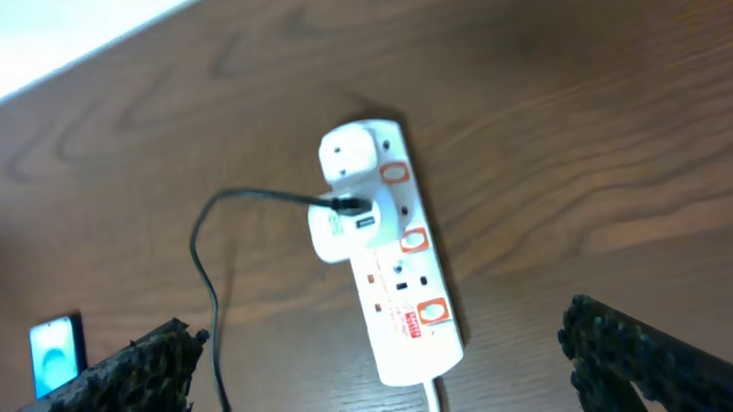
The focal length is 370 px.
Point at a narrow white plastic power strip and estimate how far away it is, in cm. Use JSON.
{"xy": [383, 239], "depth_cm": 25.9}
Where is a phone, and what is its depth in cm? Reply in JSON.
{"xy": [57, 338], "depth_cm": 41.3}
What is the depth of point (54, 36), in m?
0.41
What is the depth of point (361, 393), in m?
0.31
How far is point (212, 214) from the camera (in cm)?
37.2
